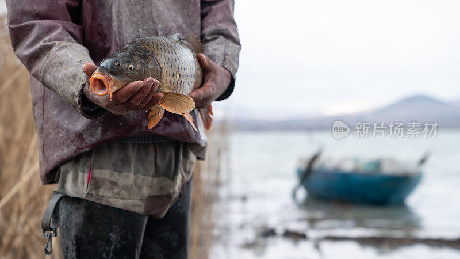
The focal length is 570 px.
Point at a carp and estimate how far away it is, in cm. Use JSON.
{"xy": [159, 67], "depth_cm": 128.4}
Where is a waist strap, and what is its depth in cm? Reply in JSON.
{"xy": [48, 223], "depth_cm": 141.3}
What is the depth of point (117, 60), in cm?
118.5
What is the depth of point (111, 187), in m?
1.41
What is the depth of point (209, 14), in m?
1.64
